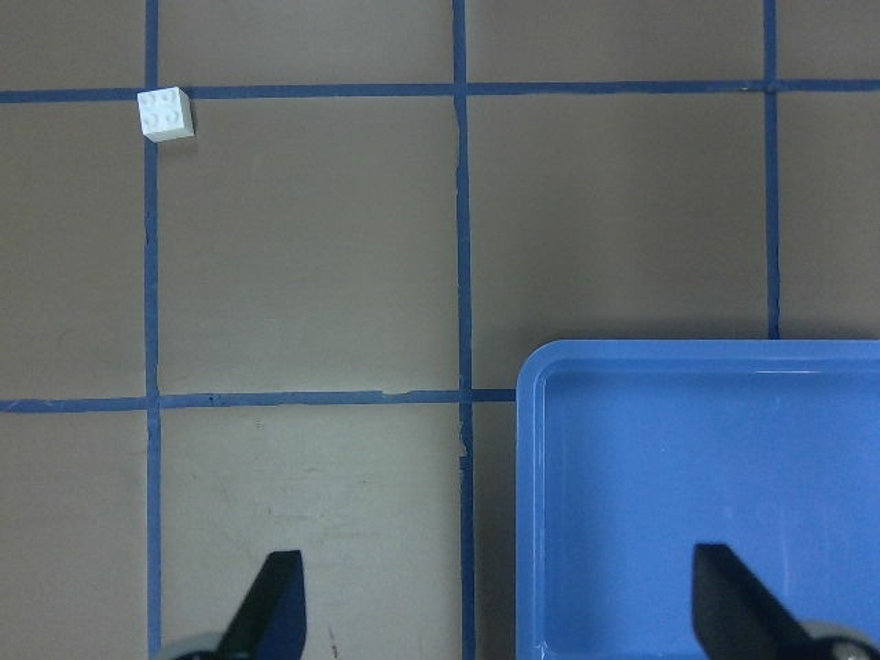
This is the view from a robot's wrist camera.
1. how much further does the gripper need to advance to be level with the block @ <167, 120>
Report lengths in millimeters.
331 mm
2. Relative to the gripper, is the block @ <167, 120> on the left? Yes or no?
Yes
